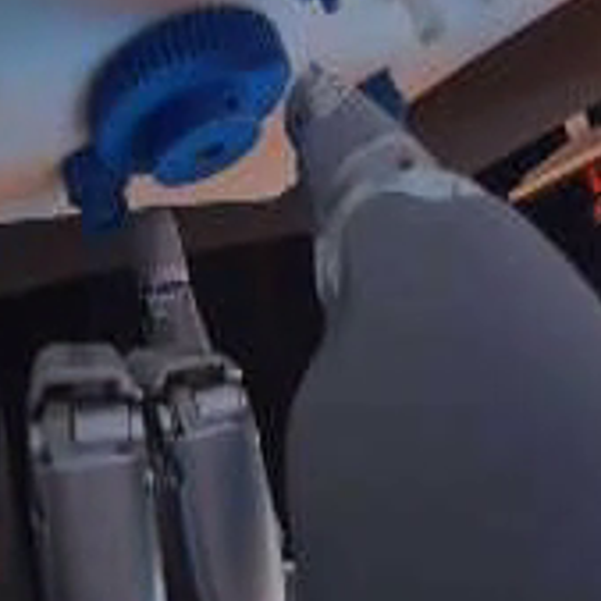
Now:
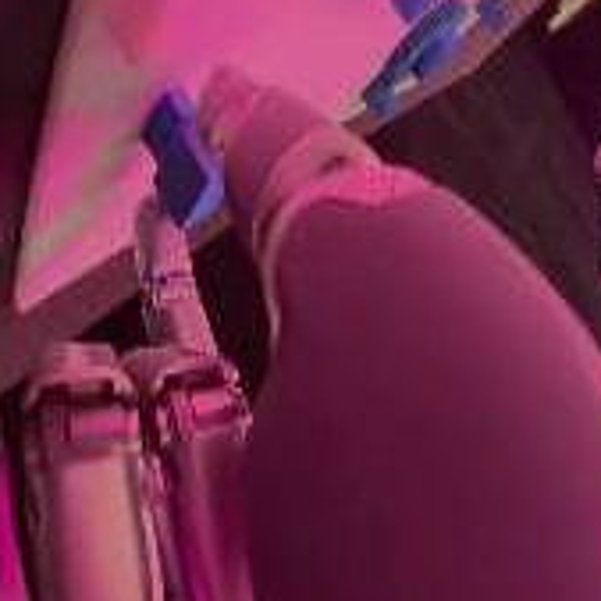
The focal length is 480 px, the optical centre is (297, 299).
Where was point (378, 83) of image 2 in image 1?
[82, 159]
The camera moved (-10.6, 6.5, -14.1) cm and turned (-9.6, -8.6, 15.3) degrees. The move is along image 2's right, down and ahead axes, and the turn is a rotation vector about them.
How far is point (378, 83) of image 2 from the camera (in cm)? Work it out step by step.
Match in image 1: (82, 159)
Lens distortion: too large to triangulate
Depth ≈ 28.2 cm
